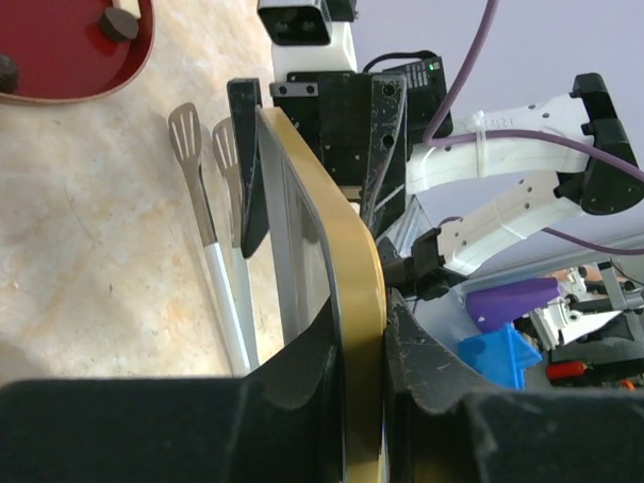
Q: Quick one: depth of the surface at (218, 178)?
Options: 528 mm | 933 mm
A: 528 mm
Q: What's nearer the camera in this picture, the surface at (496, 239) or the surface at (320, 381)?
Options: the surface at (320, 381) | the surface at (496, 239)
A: the surface at (320, 381)
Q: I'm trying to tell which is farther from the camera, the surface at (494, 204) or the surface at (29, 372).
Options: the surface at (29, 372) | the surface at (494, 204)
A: the surface at (494, 204)
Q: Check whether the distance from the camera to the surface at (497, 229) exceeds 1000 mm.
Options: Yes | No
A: No
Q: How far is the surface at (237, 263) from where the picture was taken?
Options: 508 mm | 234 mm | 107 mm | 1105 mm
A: 508 mm
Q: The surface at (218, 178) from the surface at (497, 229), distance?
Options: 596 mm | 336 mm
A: 336 mm
